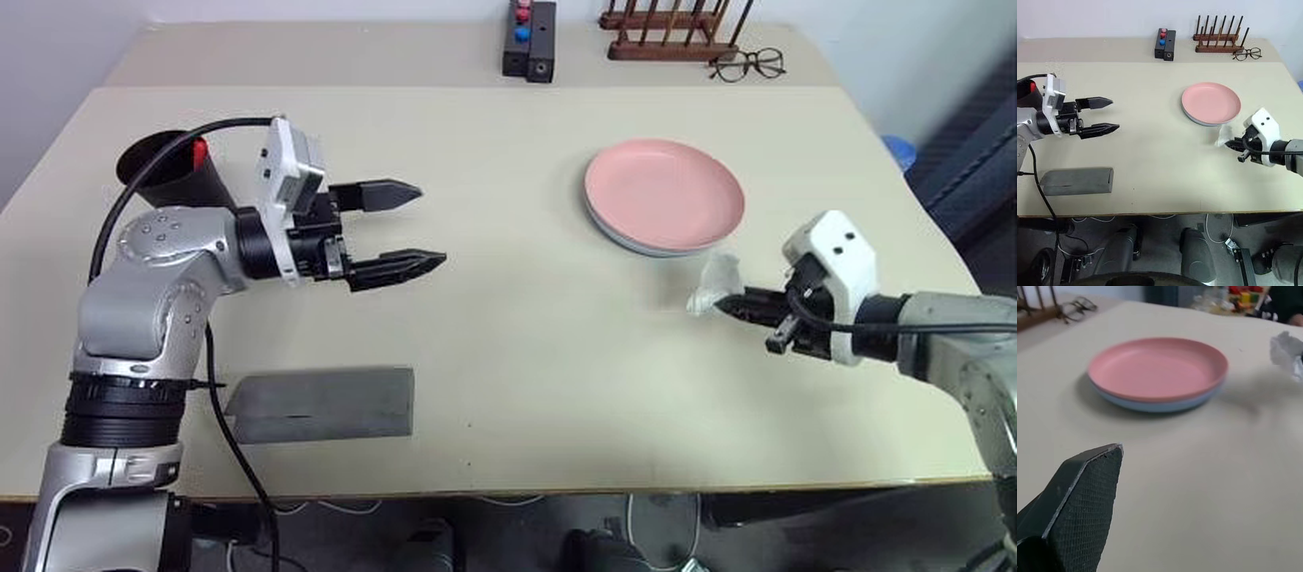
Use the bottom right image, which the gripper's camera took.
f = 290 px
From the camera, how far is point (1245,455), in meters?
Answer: 0.282 m
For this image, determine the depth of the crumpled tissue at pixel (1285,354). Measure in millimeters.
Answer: 318 mm
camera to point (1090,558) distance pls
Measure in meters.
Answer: 0.077 m
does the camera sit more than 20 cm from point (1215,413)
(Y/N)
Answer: Y
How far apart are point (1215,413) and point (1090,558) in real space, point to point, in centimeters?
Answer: 28.4 cm
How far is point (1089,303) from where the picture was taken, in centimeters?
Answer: 71.3 cm
